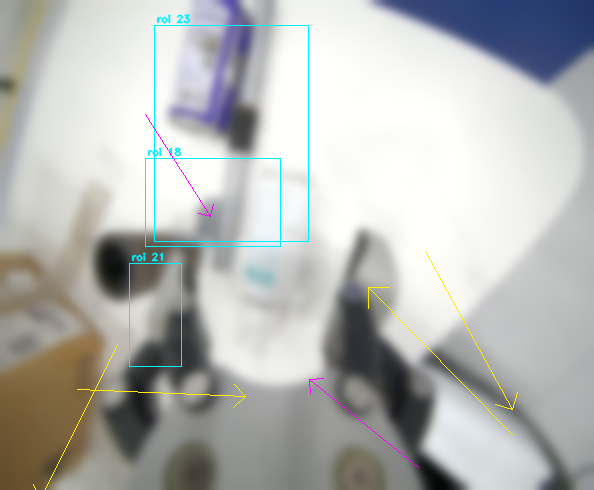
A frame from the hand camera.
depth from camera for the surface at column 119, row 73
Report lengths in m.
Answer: around 0.236 meters
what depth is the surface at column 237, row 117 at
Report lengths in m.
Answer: around 0.169 meters
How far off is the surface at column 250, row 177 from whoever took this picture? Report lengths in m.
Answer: around 0.186 meters
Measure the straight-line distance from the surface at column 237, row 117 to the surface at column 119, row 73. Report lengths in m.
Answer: around 0.186 meters
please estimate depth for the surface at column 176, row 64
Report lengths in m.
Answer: around 0.207 meters
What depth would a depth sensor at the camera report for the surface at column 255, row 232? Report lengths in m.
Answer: around 0.157 meters
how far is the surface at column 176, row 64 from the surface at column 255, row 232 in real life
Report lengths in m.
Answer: around 0.190 meters
